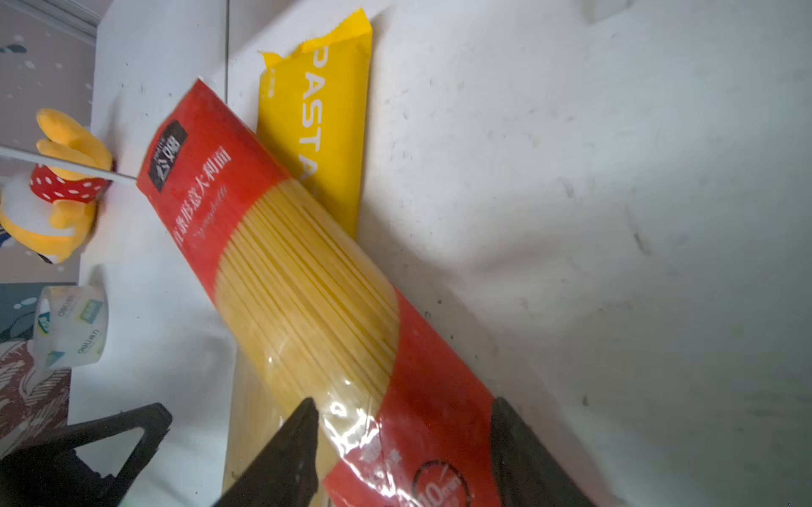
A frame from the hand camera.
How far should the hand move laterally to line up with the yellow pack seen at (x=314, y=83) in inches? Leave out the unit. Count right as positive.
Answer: -2.0
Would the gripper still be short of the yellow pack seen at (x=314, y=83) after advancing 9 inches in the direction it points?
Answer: no
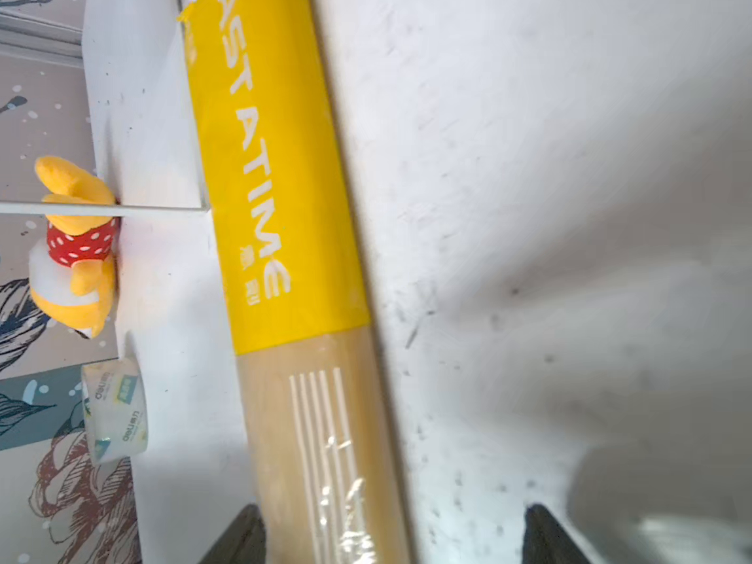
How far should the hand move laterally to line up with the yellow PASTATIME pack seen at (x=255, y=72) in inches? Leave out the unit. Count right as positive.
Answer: -1.8
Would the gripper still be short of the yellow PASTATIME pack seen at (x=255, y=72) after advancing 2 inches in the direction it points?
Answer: yes
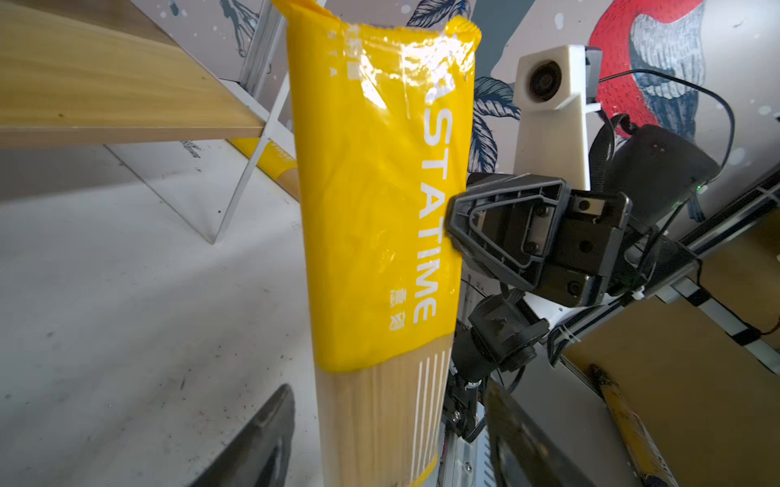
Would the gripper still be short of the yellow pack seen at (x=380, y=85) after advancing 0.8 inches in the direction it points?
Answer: yes
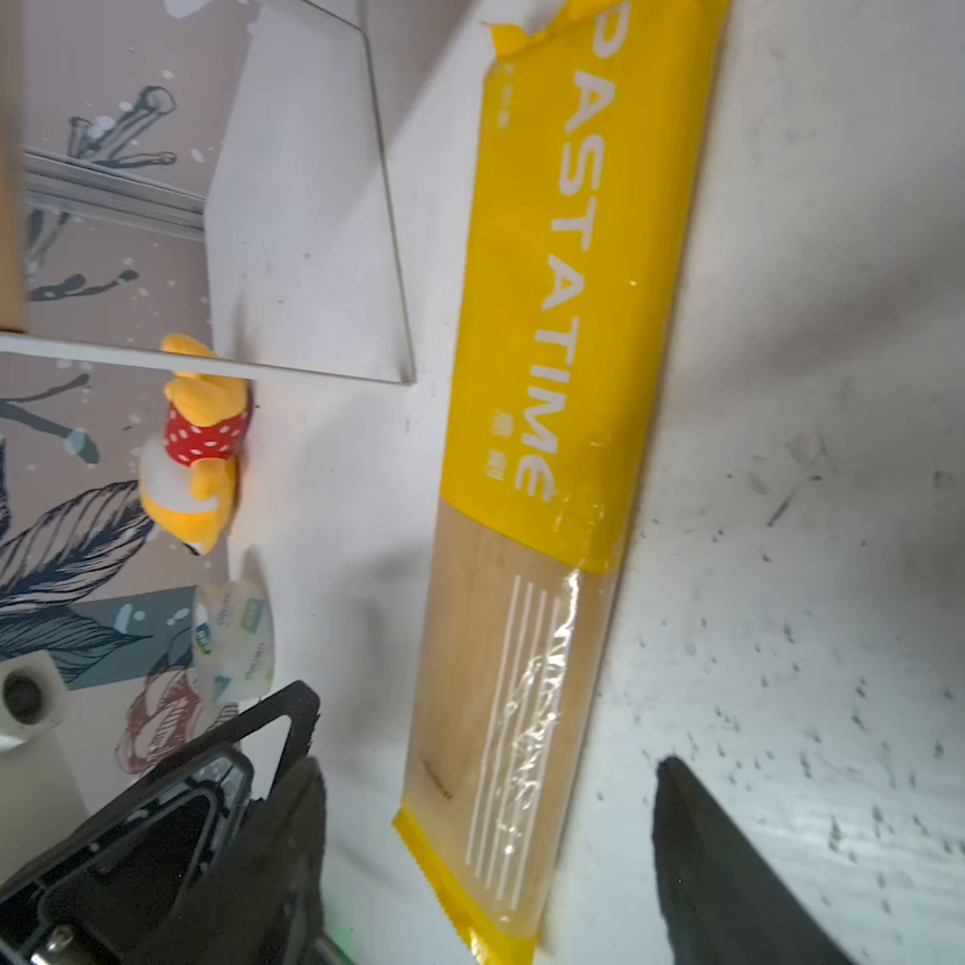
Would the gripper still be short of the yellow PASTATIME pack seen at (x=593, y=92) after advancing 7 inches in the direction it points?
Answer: no
